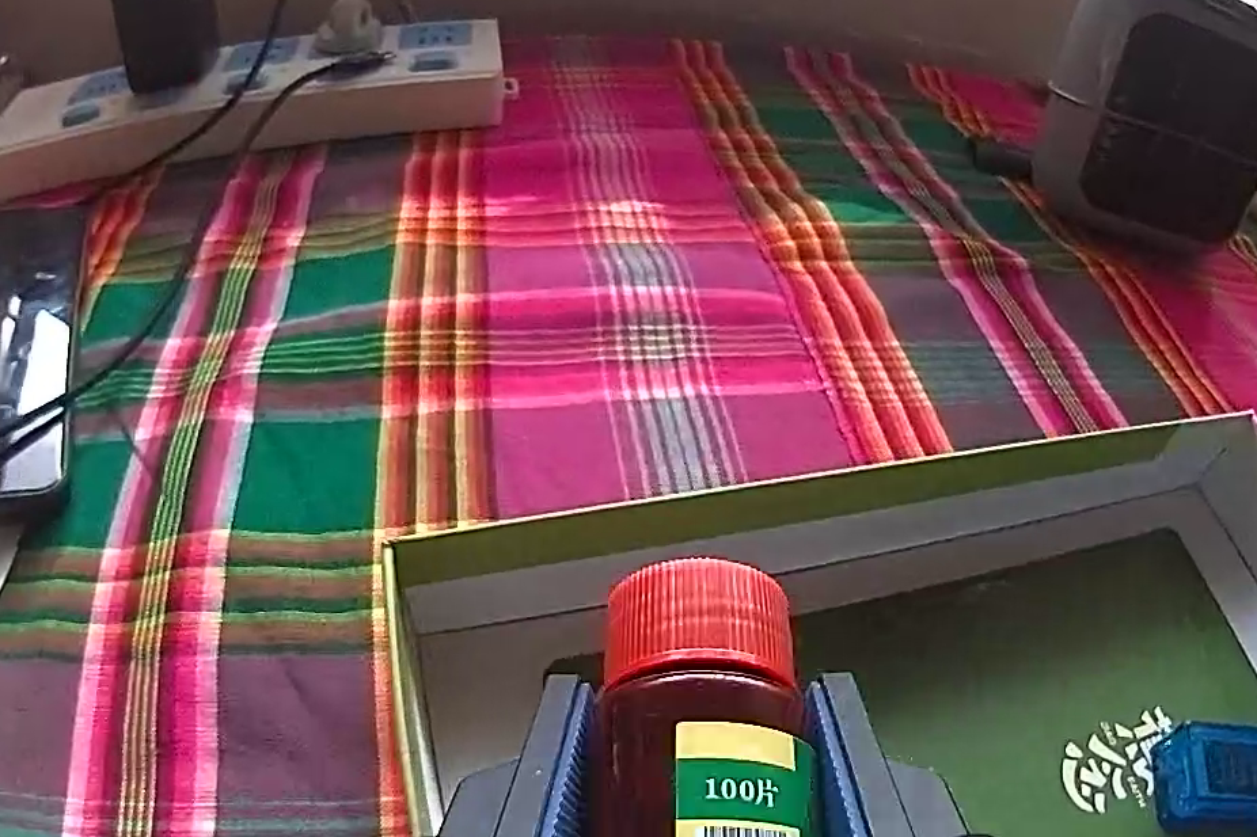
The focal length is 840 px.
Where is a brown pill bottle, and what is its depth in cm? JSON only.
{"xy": [698, 814], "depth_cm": 8.9}
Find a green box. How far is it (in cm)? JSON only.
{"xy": [1022, 612], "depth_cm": 19.8}
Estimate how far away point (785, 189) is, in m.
0.32
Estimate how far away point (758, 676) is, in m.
0.10
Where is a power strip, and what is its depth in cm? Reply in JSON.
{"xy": [441, 79], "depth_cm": 30.2}
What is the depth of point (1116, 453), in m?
0.20
